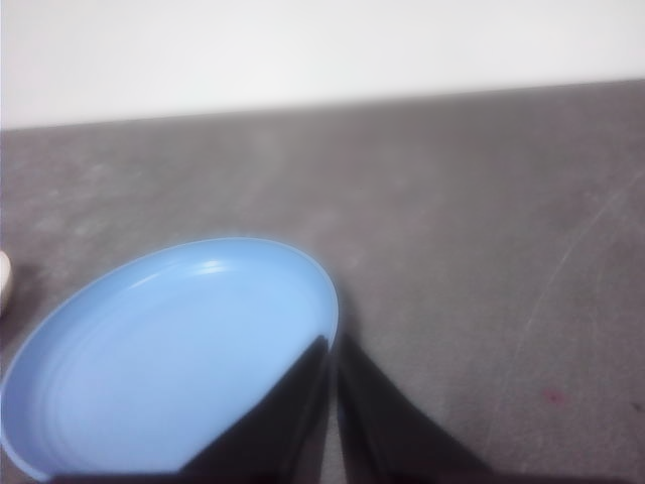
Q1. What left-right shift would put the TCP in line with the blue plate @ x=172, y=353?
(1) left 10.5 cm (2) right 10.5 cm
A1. 1

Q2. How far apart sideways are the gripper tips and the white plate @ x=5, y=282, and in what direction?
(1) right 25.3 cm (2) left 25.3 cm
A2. 2

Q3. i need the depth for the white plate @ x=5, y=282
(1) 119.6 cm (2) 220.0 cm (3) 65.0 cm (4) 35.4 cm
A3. 4

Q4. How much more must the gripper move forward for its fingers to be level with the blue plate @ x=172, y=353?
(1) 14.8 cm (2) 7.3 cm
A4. 1

